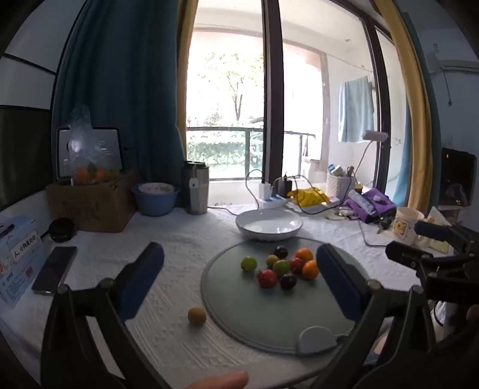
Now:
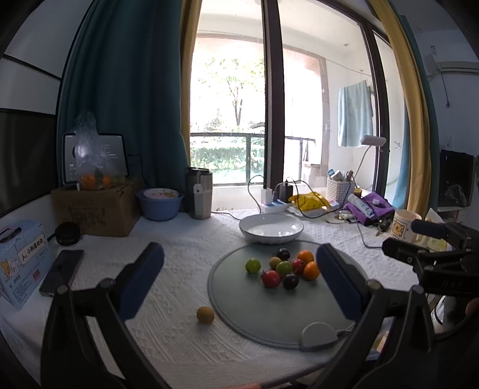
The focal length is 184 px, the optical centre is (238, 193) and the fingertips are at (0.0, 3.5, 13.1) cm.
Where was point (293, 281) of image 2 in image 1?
[291, 281]
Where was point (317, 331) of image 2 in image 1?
[315, 335]
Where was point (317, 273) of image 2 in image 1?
[316, 273]
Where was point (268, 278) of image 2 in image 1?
[265, 277]
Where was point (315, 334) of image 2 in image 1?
[313, 338]
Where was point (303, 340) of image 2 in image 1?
[300, 344]
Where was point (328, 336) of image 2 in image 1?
[327, 341]
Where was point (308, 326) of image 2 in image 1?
[305, 330]
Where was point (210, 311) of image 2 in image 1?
[202, 312]
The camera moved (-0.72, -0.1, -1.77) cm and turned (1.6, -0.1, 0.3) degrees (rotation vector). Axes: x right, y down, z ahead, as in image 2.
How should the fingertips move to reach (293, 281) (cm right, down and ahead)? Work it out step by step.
Match in image 1: (291, 281)
Lens distortion: too large to triangulate
Depth by eye ~ 27.3 cm
Right of the camera ~ 9.3 cm
Down from the camera ~ 14.9 cm
From the fingertips = (right, down, depth) - fingertips = (9.3, 14.9, 27.3) - (0.0, 3.5, 13.1) = (9.3, 11.4, 14.2) cm
Between the fingers? no
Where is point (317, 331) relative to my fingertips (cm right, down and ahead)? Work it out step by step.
Match in image 1: (315, 335)
Lens distortion: too large to triangulate
Depth by eye ~ 17.4 cm
Right of the camera ~ 10.4 cm
Down from the camera ~ 18.1 cm
From the fingertips = (right, down, depth) - fingertips = (10.4, 18.1, 17.4) - (0.0, 3.5, 13.1) = (10.4, 14.6, 4.3) cm
Between the fingers? no
